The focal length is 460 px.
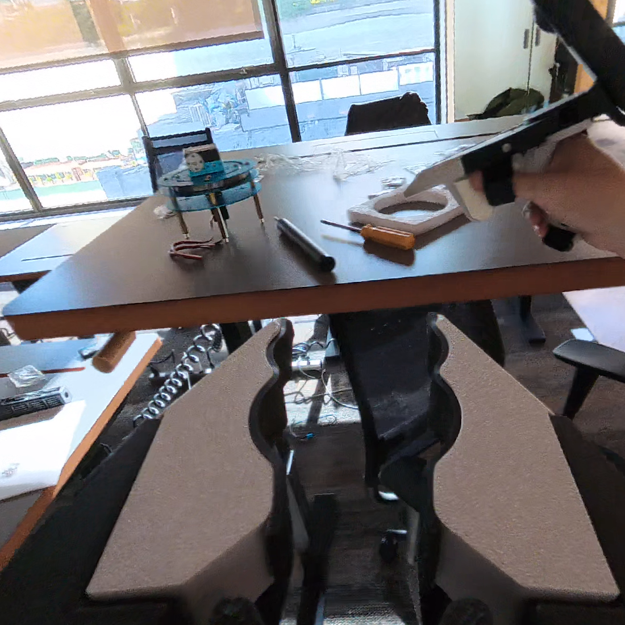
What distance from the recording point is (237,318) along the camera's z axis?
1.572 feet

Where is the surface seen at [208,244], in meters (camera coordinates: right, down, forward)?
(-0.123, -0.077, 0.592)

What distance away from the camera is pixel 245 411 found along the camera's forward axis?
9.5 cm

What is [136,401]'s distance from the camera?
2.33m

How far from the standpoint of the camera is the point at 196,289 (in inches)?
19.30

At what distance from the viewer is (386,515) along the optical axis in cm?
147.3

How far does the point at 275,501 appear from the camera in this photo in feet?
0.24

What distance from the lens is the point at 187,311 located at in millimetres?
484

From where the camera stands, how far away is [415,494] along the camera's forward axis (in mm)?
756

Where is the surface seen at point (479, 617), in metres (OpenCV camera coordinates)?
(0.021, 0.040, 0.053)

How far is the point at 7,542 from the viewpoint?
2.714 feet
